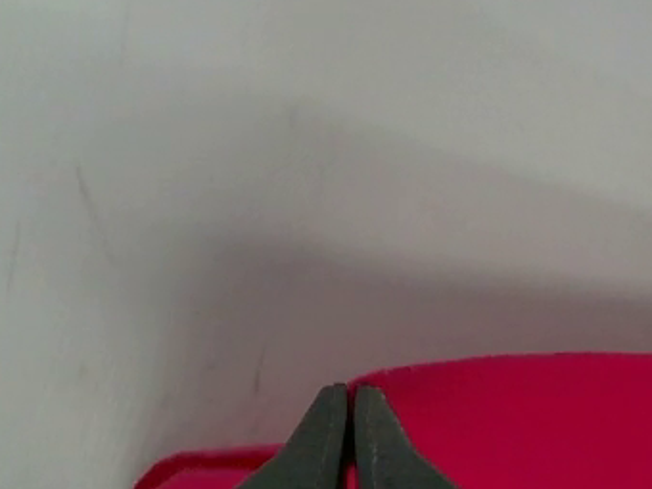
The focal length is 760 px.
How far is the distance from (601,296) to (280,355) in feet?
0.455

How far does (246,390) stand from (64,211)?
0.344 ft

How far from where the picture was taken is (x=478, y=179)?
32.4cm

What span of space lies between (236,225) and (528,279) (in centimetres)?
12.5

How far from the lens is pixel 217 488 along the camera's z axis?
29.1cm

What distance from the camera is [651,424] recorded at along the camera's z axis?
29.3cm

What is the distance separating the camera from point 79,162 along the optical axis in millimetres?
320

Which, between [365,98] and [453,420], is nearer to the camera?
[453,420]

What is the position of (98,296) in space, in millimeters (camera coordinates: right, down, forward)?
(-92, 22, 310)

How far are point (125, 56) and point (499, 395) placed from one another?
0.688ft

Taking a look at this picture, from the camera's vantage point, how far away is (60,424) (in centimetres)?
30.1

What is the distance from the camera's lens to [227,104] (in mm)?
326

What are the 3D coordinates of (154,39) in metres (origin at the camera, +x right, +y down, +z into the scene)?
(-0.072, -0.086, 0.330)

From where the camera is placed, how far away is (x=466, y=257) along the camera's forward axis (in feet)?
1.042

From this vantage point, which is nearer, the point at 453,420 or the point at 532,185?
the point at 453,420

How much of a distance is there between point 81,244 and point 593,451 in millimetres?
223

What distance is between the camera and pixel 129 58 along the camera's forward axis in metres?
0.328

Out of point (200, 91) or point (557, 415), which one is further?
point (200, 91)

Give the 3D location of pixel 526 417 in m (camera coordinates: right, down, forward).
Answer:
(0.080, 0.069, 0.292)

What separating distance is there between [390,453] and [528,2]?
0.930ft

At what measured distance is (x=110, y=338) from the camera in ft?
1.009
